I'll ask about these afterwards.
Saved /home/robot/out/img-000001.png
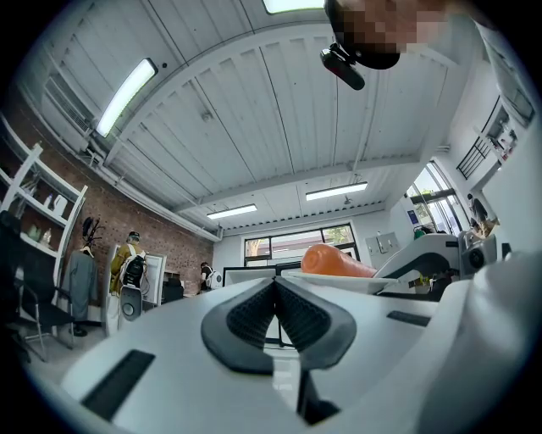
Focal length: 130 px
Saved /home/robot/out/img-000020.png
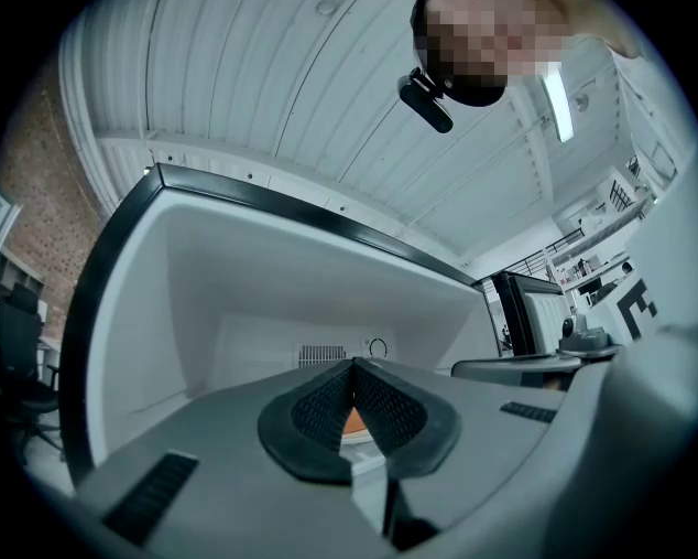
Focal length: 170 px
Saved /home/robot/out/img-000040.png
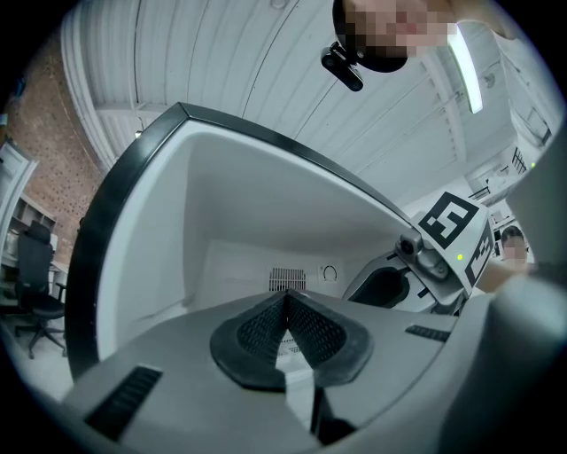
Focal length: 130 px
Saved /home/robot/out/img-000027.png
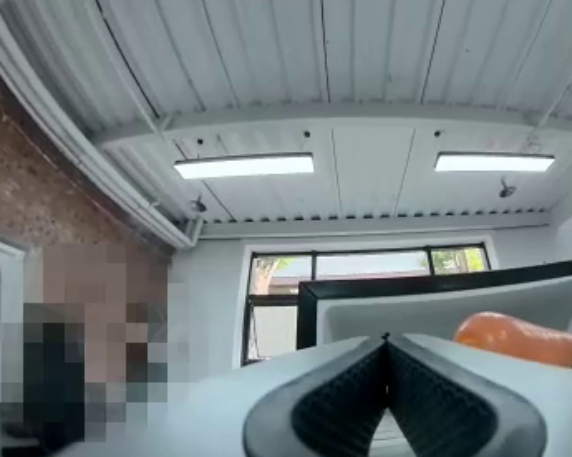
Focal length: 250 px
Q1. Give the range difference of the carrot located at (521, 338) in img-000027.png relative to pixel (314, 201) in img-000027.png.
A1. -3.00 meters

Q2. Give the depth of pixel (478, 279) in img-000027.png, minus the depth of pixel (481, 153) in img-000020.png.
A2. -1.05 meters

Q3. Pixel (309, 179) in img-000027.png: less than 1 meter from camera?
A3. Nope

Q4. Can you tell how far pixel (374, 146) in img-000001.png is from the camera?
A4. 1.68 meters

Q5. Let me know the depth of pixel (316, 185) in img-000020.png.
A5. 1.53 meters

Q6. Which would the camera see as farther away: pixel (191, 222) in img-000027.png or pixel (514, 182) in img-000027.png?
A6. Pixel (191, 222) in img-000027.png

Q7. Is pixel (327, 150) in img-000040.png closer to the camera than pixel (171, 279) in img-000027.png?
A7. Yep

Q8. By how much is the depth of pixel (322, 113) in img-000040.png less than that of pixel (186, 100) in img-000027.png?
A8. 0.72 meters

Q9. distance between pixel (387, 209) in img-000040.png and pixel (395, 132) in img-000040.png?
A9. 2.25 meters

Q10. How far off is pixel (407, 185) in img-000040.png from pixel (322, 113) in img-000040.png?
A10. 2.43 meters

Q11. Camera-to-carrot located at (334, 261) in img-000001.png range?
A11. 0.11 meters

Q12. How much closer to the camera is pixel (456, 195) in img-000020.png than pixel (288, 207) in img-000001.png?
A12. 1.48 meters

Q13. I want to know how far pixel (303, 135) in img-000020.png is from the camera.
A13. 1.22 meters

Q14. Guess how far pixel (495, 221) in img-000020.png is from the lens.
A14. 2.17 meters

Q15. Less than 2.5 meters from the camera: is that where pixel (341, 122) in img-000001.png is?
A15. Yep

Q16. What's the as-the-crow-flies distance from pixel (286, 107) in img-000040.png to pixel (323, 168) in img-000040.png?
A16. 1.74 meters

